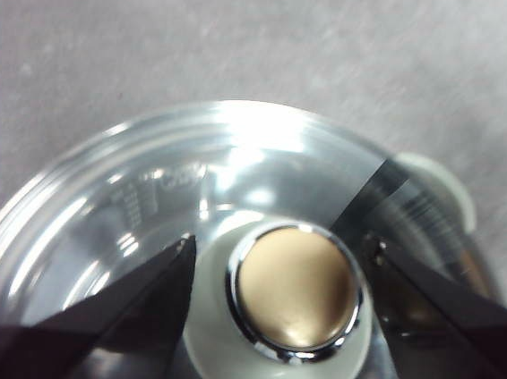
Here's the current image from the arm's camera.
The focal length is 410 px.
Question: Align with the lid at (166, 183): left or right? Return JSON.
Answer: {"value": "left"}

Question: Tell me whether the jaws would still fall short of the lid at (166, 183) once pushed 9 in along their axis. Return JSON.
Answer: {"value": false}

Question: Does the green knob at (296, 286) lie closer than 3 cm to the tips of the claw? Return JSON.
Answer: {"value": true}

